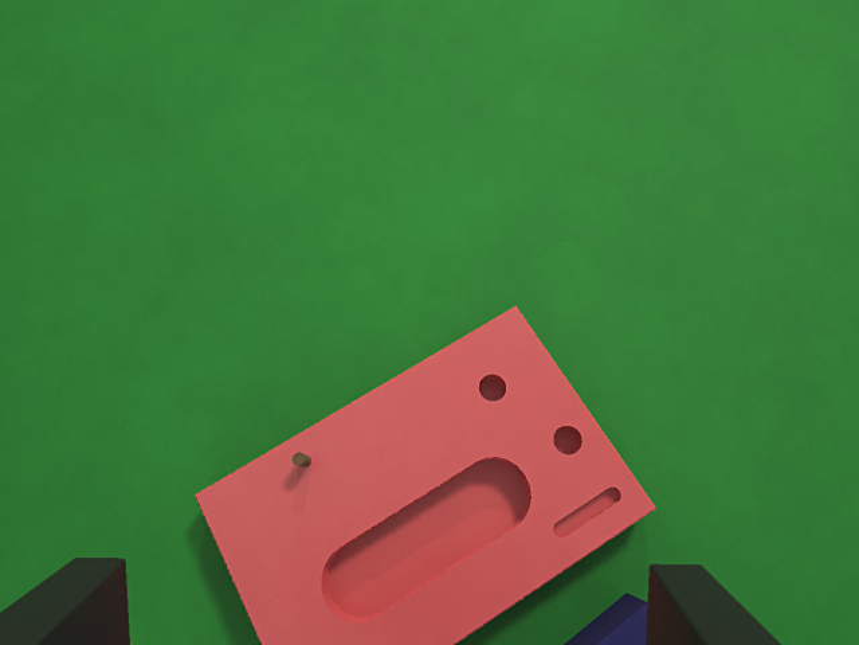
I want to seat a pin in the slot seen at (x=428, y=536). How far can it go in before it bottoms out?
Approximately 0.011 m
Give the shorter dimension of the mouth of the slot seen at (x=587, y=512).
Approximately 0.005 m
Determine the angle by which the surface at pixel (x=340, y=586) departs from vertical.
Approximately 90°
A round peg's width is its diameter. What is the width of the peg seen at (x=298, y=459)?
Approximately 0.004 m
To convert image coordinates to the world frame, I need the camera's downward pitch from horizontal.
Approximately 72°
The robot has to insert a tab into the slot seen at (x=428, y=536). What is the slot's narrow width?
Approximately 0.025 m
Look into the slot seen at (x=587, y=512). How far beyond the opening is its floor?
Approximately 0.004 m
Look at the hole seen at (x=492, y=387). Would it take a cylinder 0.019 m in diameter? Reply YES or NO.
NO
